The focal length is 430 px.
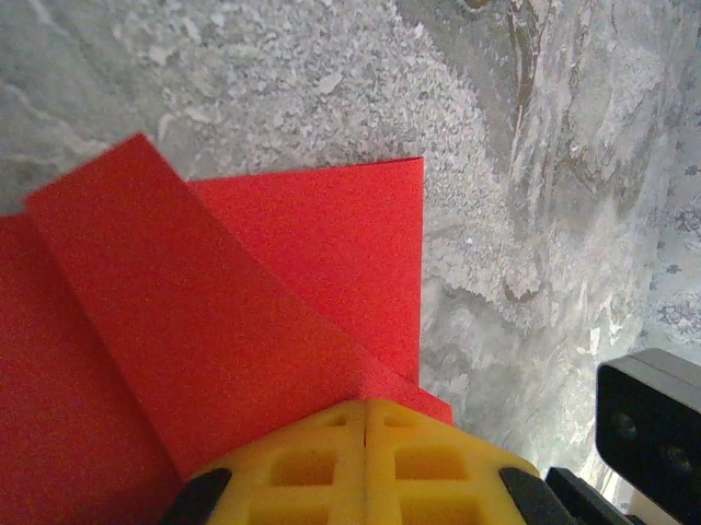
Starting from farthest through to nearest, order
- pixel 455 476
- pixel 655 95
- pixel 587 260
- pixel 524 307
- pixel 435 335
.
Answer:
pixel 655 95 > pixel 587 260 > pixel 524 307 > pixel 435 335 > pixel 455 476

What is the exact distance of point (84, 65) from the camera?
48 mm

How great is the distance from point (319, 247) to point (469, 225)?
6.1 centimetres

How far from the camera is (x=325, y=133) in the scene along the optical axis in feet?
0.250

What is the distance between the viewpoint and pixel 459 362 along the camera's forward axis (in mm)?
134

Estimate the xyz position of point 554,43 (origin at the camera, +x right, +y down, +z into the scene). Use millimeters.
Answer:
(69, -76, 147)

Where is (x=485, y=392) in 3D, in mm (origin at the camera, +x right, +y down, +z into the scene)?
(47, 47, 156)

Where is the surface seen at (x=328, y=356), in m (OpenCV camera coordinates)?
(-0.005, 0.017, 0.079)

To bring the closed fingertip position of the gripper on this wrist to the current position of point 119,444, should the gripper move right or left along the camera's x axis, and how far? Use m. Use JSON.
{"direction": "left", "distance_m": 0.033}

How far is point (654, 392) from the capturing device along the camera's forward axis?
12.9cm

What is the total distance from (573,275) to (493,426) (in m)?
0.095

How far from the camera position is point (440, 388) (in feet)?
0.421

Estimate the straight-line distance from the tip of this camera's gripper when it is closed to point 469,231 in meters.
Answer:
0.062

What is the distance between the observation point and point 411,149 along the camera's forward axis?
9.6cm

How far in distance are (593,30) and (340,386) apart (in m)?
0.181

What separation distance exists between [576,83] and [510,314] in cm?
9.7

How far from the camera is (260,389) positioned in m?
0.069

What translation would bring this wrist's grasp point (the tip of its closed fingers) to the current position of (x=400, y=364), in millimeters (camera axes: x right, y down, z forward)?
(9, -11, 10)

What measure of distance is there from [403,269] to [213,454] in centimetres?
5.3

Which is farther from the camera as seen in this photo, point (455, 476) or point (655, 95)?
point (655, 95)

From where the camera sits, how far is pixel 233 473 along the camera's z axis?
6.3 cm

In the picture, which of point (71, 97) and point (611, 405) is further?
point (611, 405)

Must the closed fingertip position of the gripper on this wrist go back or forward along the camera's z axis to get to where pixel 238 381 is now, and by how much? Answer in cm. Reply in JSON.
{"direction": "back", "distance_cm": 2.7}

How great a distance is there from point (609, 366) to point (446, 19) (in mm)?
121

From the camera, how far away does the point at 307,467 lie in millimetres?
72

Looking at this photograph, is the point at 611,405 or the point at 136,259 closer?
the point at 136,259

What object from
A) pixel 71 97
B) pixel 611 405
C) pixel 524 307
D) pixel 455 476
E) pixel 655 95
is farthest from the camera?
pixel 655 95
